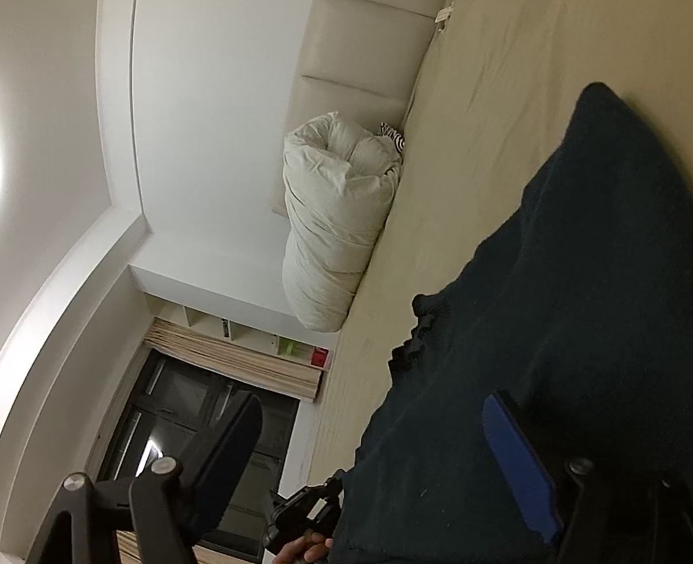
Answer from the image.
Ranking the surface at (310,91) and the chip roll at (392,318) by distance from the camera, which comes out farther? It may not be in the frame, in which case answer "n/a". n/a
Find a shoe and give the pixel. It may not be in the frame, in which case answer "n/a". n/a
Find the depth of the white duvet roll at (336,224). (Unit: centimeters)
It may not be in the frame, in which case answer "n/a". ~113 centimetres
